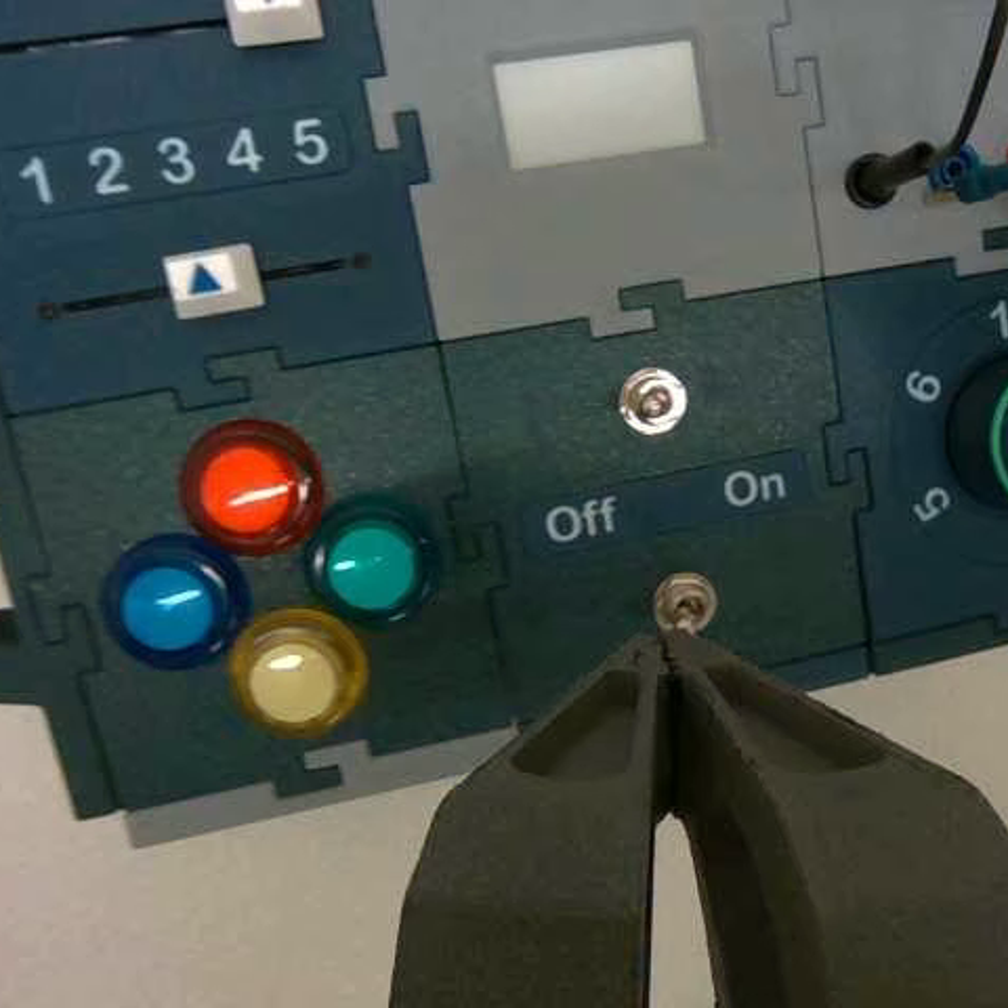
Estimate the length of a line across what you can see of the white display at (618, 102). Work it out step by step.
Physical size ≈ 4.9 cm
Endpoints: (500, 117), (700, 92)
Size in the image = √((700 − 500)² + (117 − 92)²) = 202 px
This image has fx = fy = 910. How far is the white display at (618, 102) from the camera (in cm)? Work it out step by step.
Distance = focal length × physical size ÷ size in the image = 910 × 4.9 ÷ 202 = 22.1 cm
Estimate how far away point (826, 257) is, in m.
0.230
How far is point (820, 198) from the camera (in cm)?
22.7
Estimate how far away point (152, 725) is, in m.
0.219
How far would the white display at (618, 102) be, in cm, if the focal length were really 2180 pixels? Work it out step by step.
Distance = focal length × physical size ÷ size in the image = 2180 × 4.9 ÷ 202 = 52.9 cm
